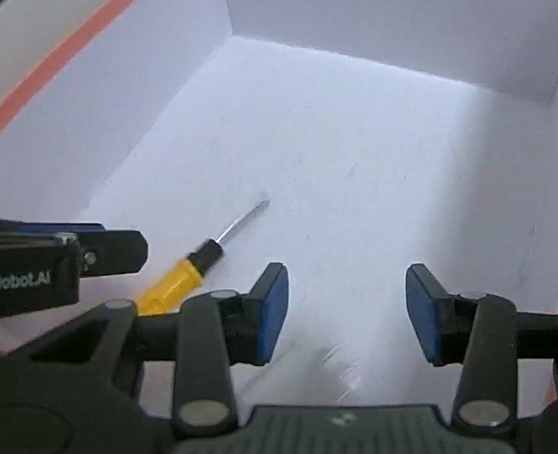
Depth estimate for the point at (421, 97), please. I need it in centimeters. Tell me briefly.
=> Roughly 35.7 centimeters from the viewpoint.
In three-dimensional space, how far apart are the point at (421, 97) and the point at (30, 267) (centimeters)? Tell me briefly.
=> Looks like 31.8 centimeters.
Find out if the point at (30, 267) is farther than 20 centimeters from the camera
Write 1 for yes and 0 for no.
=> 0
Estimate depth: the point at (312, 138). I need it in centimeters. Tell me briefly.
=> 35.5 centimeters, roughly.
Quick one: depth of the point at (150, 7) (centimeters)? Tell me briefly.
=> Somewhere near 33.3 centimeters.
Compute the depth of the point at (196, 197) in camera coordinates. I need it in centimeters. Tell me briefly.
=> 34.5 centimeters, roughly.
